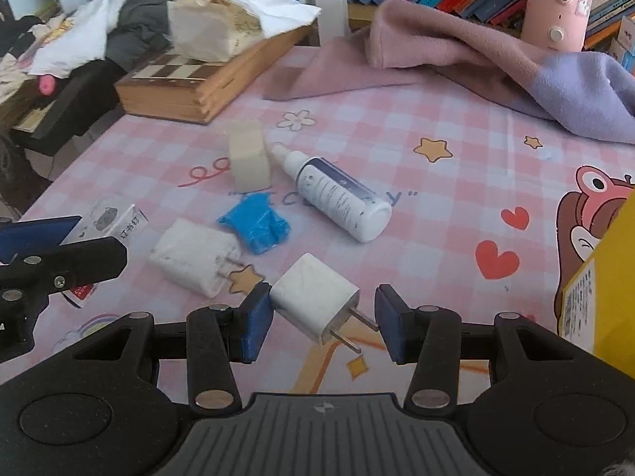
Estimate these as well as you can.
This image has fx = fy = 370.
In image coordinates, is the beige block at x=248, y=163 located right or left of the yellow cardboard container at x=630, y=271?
Left
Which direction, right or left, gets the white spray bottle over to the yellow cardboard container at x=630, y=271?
Right
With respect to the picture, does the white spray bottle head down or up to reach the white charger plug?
Down
